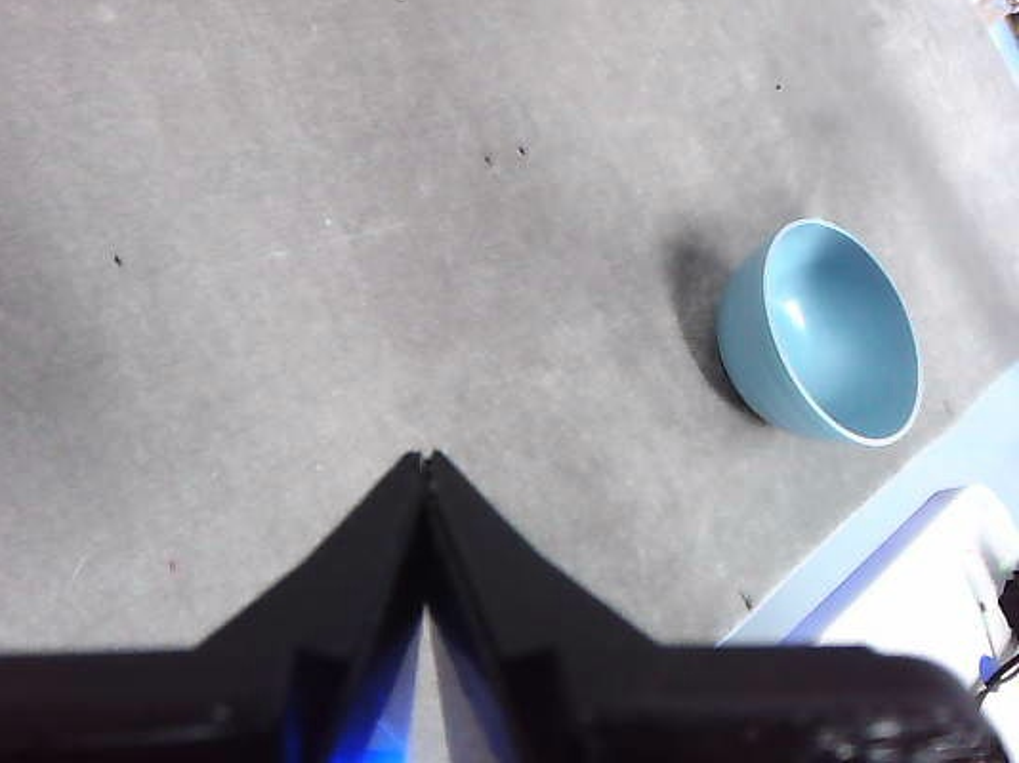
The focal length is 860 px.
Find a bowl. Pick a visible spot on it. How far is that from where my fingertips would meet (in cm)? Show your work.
Where the fingertips would meet: at (429, 514), depth ≈ 12.3 cm
Bowl: at (829, 334), depth ≈ 50.0 cm
Ahead = object depth − fingertip depth = 50.0 − 12.3 = 37.7 cm
Right of the fingertips ≈ 23.3 cm
Down from the fingertips ≈ -1.3 cm
Total distance = √(ahead² + right² + down²) = √(37.7² + 23.3² + (-1.3)²) = 44.3 cm
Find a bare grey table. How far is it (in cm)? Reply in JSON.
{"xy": [182, 269], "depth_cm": 33.1}
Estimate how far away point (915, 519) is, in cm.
53.0
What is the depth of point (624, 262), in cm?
46.1
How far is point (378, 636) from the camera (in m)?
0.09
